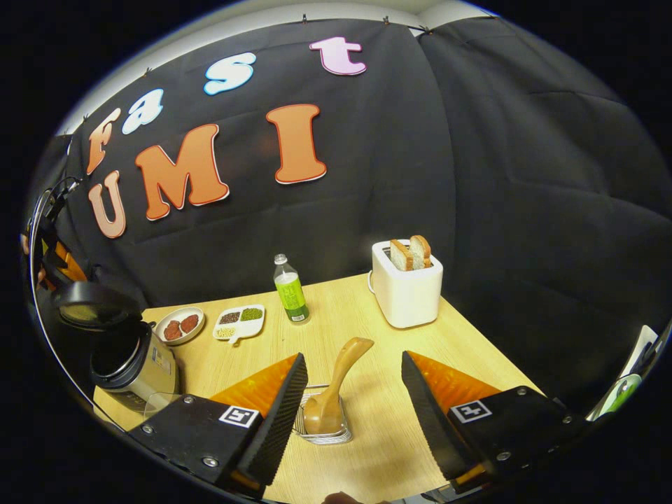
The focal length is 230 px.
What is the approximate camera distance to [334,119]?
0.58 meters

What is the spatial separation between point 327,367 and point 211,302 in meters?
0.55

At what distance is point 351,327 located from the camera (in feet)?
1.63

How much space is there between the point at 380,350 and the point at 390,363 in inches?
1.76

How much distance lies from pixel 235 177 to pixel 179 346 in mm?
595

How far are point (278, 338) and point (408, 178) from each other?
26.57 inches

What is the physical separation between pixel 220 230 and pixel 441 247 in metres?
0.81

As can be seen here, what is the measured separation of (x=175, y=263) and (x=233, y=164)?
0.46 m

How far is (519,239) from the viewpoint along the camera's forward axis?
50.1cm

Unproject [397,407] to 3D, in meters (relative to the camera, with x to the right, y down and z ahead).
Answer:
(0.094, 0.282, 0.266)

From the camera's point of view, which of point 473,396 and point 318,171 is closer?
point 473,396

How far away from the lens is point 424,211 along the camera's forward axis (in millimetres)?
744

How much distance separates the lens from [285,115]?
55.0cm

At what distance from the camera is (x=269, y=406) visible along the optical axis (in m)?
0.08

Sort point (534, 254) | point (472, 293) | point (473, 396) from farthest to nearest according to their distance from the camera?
point (472, 293) > point (534, 254) > point (473, 396)

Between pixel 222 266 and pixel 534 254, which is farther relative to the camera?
pixel 222 266

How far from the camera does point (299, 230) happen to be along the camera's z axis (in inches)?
28.00

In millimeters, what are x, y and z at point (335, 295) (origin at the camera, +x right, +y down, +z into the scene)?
(-2, 147, 650)

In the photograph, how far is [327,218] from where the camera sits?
709mm

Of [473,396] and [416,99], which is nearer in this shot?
[473,396]

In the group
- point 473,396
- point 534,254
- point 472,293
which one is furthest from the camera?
point 472,293

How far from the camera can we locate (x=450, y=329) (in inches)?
16.46

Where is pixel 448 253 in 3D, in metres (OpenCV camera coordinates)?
(0.452, 0.002, 0.821)
